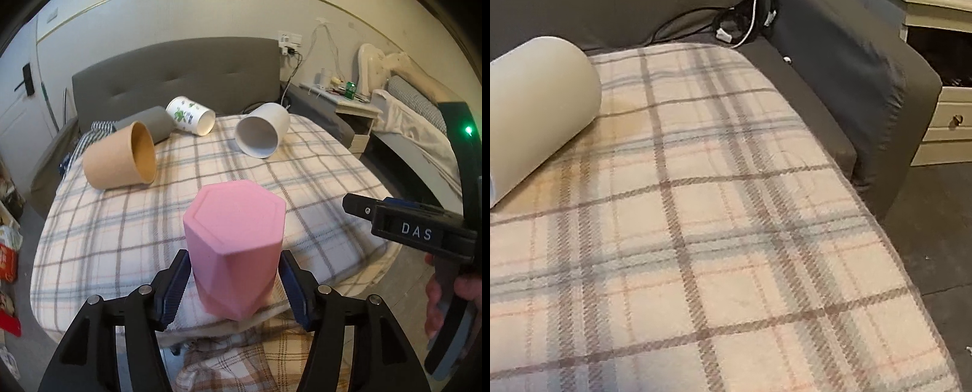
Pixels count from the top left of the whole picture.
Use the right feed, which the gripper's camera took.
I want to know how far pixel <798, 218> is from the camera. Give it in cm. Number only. 22.8
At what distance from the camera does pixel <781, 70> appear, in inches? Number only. 32.2
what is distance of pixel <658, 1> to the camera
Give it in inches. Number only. 34.6
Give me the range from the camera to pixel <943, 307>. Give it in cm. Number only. 79.9
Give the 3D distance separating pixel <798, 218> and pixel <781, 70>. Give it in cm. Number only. 64.2
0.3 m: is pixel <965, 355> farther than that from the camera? Yes.
